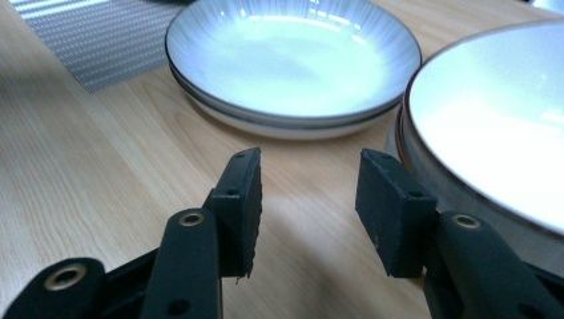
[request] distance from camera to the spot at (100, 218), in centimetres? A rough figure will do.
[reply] roughly 15 centimetres
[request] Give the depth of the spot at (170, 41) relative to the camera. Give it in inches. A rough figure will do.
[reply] roughly 8 inches
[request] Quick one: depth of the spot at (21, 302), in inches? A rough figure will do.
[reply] roughly 2 inches
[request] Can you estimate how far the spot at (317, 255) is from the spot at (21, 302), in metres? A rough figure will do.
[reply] roughly 0.12 metres
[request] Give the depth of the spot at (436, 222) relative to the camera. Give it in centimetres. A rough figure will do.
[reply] roughly 7 centimetres
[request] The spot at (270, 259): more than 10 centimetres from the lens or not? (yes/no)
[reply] yes
